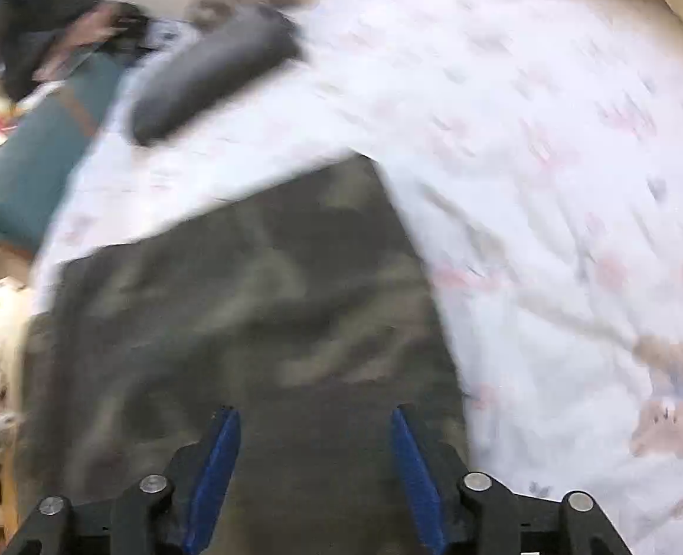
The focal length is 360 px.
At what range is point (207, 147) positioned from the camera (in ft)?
1.25

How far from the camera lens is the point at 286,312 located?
0.18m

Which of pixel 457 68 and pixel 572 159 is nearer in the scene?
pixel 572 159

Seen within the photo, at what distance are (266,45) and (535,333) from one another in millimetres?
413

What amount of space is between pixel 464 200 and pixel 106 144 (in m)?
0.68

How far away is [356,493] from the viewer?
126 mm

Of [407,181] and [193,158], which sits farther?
[193,158]

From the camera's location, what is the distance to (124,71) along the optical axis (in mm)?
915

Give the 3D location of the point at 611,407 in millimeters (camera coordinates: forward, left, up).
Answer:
(132, -134, -57)

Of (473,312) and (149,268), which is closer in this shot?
(473,312)

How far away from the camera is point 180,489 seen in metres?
0.07

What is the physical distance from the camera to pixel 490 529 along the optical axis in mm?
56

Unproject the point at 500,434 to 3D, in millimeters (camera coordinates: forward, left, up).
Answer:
(151, -78, -73)

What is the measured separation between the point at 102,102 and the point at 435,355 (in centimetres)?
103.3

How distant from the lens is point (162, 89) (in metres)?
0.41

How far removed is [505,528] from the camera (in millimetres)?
55

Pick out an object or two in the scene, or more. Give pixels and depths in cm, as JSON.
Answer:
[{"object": "folded dark grey garment", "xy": [218, 71], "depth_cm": 38.3}, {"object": "white flowered bed sheet", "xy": [595, 195], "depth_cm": 18.1}, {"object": "teal pillow", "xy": [41, 159], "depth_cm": 46.2}, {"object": "camouflage pants", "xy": [259, 354], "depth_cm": 17.6}]

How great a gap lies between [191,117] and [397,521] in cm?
47.0
